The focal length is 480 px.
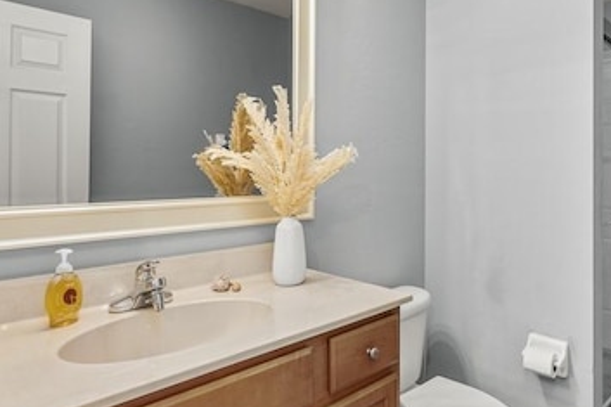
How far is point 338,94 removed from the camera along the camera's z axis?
1.86m

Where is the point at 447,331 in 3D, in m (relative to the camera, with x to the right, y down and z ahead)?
(0.67, 0.59, 2.19)

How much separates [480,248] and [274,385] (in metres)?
1.25

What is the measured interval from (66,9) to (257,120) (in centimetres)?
55

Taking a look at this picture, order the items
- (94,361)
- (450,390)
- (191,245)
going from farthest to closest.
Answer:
(450,390) → (191,245) → (94,361)

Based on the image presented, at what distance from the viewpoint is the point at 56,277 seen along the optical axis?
124 cm

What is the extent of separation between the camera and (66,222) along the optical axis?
133 cm

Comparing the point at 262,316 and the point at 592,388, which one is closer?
the point at 262,316

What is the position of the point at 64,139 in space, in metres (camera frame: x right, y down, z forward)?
(-0.60, -0.17, 1.34)

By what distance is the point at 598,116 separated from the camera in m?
1.62

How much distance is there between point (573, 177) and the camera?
5.47 ft

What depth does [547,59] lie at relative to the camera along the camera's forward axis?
1712 millimetres

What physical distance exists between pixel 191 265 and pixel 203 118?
0.45 metres

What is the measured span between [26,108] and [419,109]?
1.53 m

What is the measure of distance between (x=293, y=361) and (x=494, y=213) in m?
1.21

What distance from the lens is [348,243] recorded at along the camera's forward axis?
1.94 metres

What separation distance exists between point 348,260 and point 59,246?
1.00 meters

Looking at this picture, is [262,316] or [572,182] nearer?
[262,316]

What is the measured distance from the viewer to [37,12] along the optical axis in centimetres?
128

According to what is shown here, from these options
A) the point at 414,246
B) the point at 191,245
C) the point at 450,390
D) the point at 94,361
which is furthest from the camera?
the point at 414,246

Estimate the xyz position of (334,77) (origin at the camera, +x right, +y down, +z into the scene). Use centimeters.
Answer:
(12, -50, 184)

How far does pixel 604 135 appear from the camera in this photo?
6.13 ft

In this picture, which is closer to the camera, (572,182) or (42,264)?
(42,264)
